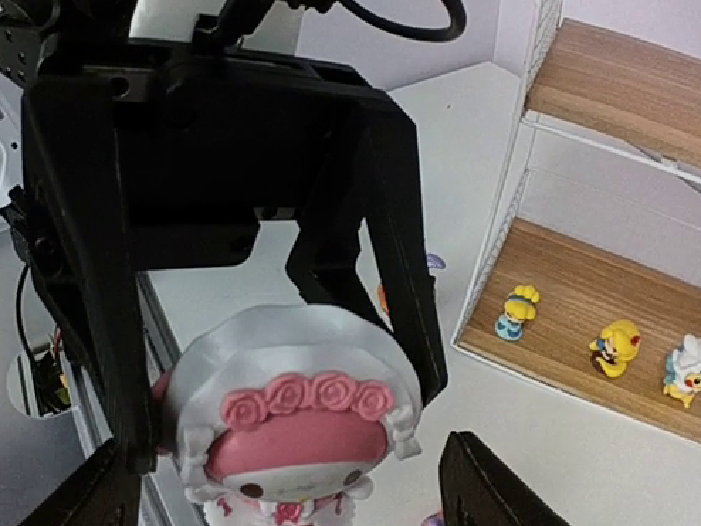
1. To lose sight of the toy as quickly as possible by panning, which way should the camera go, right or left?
left
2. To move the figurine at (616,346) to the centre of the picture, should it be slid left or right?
left
